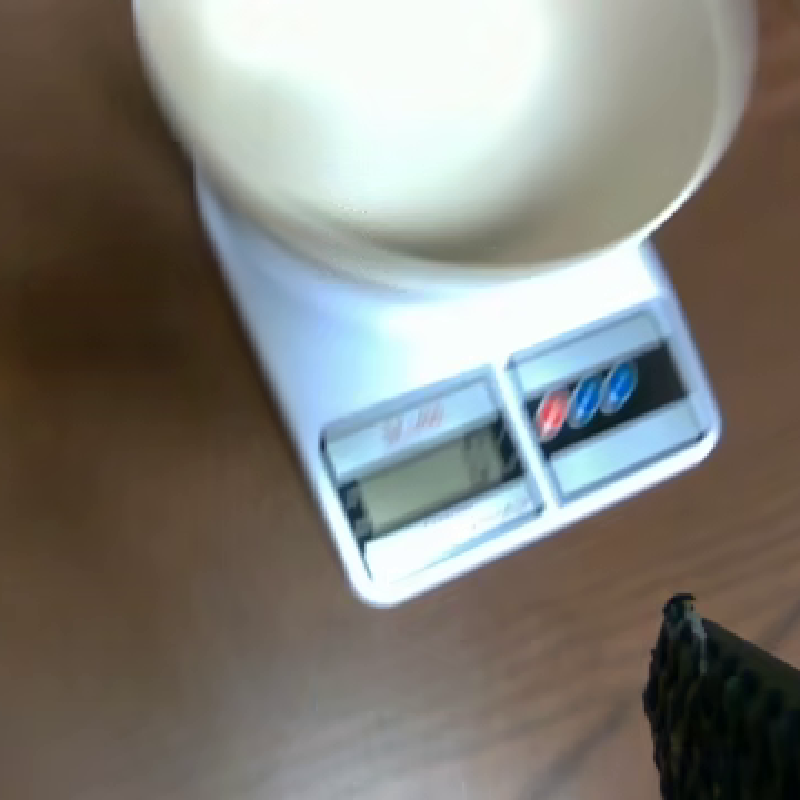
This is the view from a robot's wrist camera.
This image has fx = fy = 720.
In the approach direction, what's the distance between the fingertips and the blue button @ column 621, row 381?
17.2 cm.
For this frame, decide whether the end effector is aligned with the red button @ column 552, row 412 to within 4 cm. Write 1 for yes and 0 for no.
0
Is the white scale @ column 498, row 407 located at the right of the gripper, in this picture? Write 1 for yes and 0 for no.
1
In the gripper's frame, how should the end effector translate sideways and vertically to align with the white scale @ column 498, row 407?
Right 6.3 cm / down 4.3 cm.
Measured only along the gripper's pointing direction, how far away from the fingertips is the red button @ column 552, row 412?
16.2 cm.
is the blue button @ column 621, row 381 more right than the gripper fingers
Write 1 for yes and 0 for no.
1
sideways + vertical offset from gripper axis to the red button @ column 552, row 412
Right 8.3 cm / down 4.6 cm.
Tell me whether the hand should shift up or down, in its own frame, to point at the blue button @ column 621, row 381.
Down.
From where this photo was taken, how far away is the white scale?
25.7 cm.
